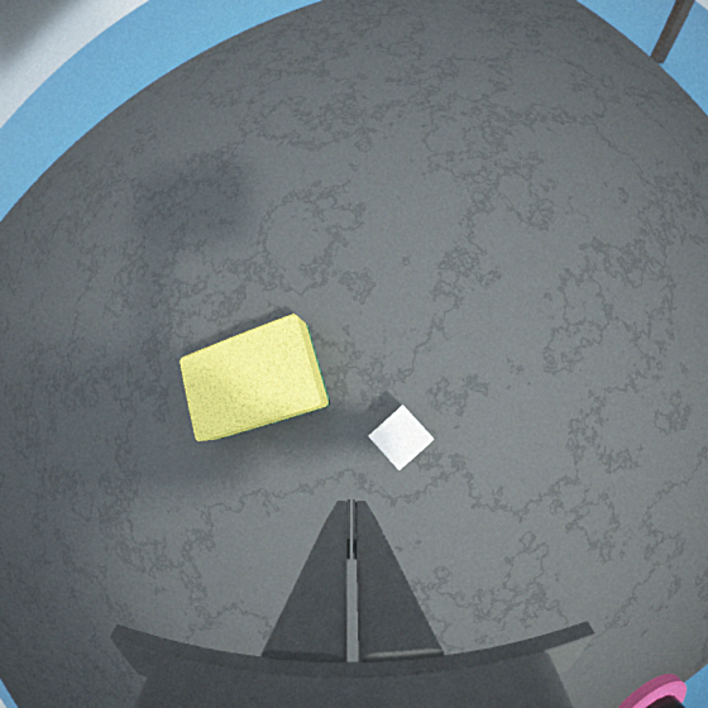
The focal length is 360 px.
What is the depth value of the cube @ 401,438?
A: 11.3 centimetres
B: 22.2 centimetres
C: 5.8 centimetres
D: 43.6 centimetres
B
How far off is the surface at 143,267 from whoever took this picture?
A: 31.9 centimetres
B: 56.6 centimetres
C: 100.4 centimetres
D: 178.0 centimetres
A
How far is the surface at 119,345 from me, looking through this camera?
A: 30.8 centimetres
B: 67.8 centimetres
A
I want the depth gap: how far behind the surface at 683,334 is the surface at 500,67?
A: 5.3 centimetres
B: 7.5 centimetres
B
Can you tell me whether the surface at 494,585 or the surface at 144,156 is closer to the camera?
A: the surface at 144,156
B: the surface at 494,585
B
